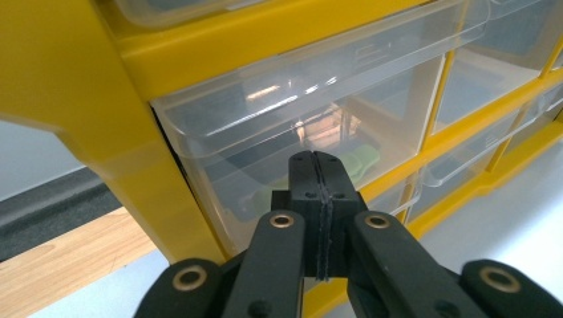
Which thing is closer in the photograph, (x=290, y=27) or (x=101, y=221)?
(x=290, y=27)

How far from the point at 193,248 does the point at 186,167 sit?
3.3 centimetres

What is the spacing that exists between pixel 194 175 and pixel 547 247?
29.5 centimetres

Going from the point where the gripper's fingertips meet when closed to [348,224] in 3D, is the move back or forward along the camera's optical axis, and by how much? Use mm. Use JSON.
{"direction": "back", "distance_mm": 34}

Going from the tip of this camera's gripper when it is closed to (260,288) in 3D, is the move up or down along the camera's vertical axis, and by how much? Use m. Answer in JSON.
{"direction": "down", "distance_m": 0.016}

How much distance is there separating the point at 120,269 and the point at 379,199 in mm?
240

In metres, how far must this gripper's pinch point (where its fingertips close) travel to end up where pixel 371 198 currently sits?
0.052

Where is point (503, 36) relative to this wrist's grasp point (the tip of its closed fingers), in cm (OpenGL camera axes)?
(10.5, 7.1, -3.4)

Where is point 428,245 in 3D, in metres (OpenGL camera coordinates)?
(0.125, -0.074, -0.246)

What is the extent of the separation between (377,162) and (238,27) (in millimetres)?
102

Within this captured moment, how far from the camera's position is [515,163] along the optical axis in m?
0.270

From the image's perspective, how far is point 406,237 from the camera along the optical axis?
0.221 feet

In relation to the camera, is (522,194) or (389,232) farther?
(522,194)

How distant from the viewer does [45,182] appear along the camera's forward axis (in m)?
1.194

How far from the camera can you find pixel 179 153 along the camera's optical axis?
3.04 inches

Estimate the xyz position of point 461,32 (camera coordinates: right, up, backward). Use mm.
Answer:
(74, 52, -118)

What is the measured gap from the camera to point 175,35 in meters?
0.063

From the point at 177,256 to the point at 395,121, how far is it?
112 millimetres

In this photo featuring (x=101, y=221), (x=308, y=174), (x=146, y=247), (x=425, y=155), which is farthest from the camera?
(x=101, y=221)

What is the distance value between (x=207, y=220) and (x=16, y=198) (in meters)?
1.499

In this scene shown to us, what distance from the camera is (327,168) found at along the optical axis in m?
0.102

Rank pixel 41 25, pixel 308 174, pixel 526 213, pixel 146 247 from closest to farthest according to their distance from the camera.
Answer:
pixel 41 25 → pixel 308 174 → pixel 526 213 → pixel 146 247

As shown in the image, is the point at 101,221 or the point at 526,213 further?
the point at 101,221

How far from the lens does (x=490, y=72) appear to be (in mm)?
162

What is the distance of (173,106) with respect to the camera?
0.071 meters

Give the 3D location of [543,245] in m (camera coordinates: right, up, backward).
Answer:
(0.216, -0.072, -0.236)

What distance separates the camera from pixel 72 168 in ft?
4.017
